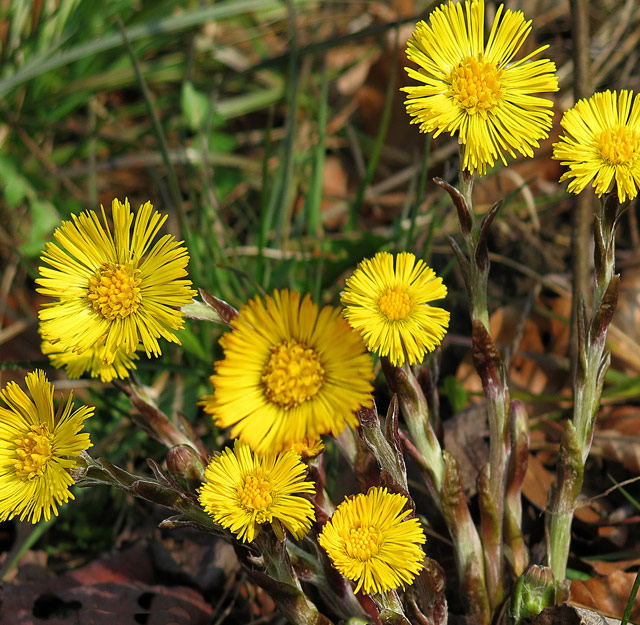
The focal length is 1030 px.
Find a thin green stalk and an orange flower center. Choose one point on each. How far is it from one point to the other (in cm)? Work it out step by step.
Thin green stalk: at (489, 379), depth ≈ 18.3 cm
Orange flower center: at (292, 374), depth ≈ 15.6 cm
Gap across the image ≈ 3.4 cm
Depth gap = 18.3 − 15.6 = 2.7 cm
Total distance = √(gap across the image² + depth gap²) = √(3.4² + 2.7²) = 4.3 cm
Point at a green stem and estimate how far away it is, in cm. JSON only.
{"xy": [585, 391], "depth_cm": 18.4}
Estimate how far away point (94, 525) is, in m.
0.253
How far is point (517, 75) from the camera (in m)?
0.168
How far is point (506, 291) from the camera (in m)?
0.273
